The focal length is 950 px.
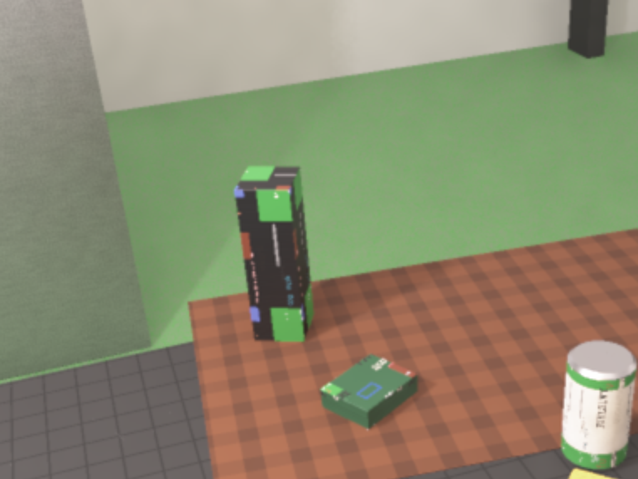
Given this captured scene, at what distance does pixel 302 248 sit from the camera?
1205 millimetres

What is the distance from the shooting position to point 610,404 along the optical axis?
92.5 centimetres

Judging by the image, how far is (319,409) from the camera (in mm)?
1095

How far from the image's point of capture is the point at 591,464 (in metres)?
0.962

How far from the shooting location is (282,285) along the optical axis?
119.0cm

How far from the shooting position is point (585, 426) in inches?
37.18

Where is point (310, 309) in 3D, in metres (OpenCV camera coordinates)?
(-0.011, 0.094, 1.263)

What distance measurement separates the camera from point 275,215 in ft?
3.756

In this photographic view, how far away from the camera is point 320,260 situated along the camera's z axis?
9.128 ft

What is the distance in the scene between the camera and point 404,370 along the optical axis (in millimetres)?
1105
